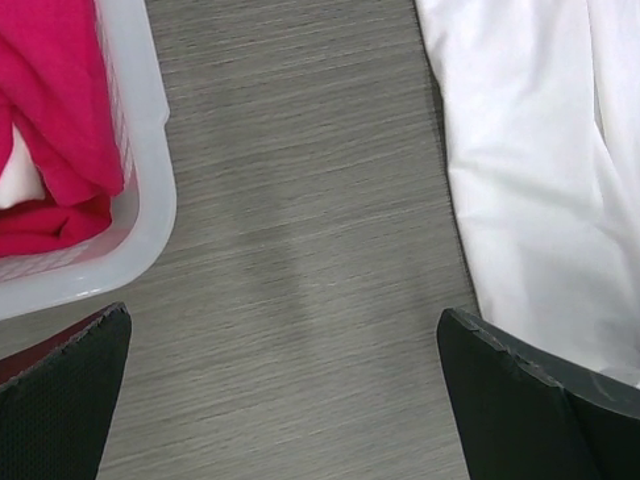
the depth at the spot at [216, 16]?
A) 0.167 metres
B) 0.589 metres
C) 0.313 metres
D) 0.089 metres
C
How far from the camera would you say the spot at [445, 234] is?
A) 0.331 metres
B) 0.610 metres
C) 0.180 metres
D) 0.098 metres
A
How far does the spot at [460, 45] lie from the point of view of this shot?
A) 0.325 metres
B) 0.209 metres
A
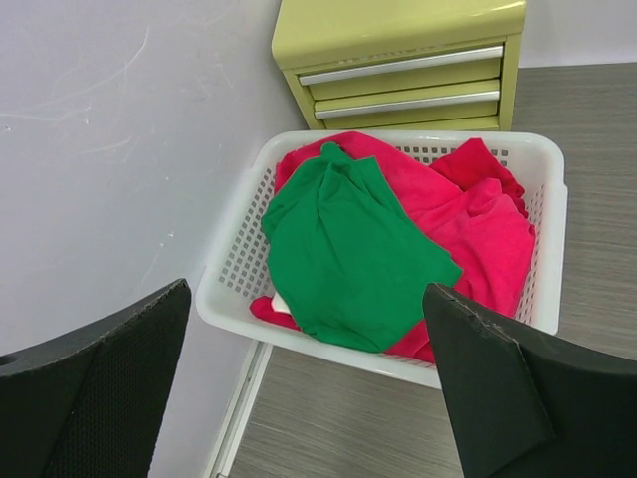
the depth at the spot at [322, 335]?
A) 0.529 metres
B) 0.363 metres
B
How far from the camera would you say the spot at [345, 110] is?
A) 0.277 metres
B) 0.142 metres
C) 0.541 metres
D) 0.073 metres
C
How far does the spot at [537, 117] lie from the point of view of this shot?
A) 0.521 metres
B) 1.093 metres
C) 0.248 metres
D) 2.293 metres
A
